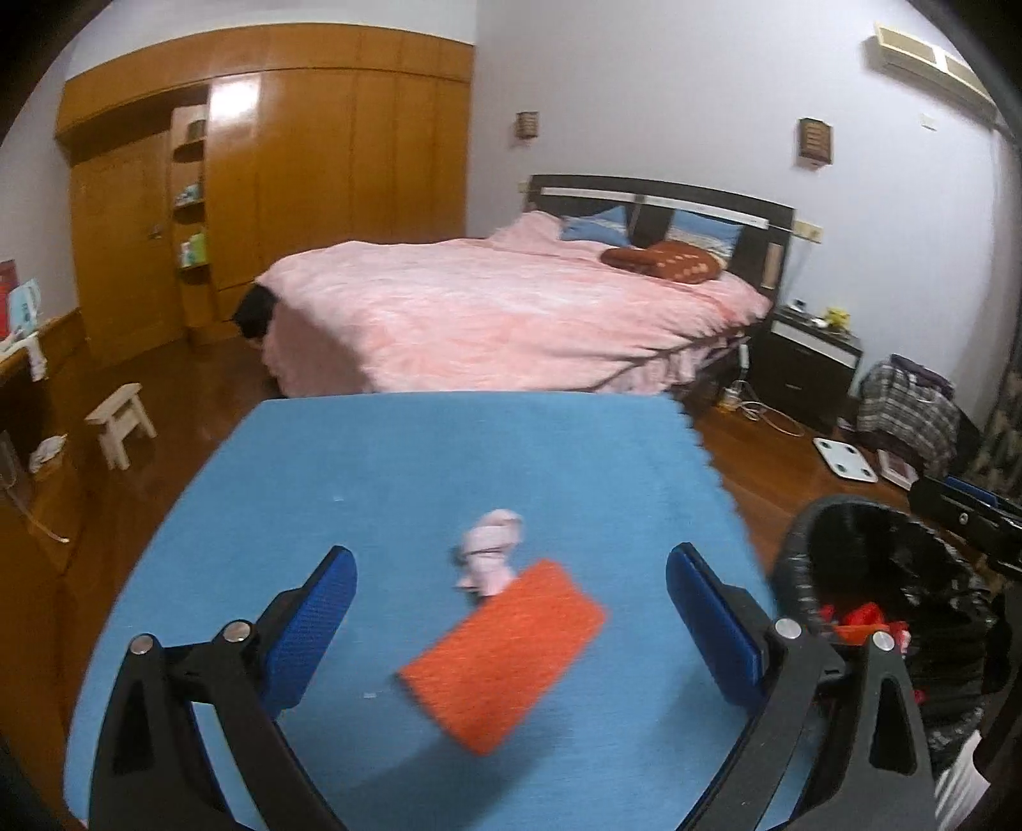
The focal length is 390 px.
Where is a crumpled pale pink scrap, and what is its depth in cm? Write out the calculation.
Location: (488, 553)
Edges: (460, 549), (509, 556)
Size in pixels = √((509 - 460)² + (556 - 549)²) = 49 px
Actual size ≈ 3.5 cm
Depth = focal length × actual size / size in pixels = 390 × 3.5 / 49 = 27.9 cm
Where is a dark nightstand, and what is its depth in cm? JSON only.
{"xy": [805, 357], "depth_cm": 141.6}
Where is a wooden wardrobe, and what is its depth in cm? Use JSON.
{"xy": [288, 159], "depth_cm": 194.7}
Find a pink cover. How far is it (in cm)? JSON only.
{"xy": [511, 307], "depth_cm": 79.8}
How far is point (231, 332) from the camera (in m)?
2.316
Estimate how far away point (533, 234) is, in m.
2.206
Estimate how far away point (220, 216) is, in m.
1.826
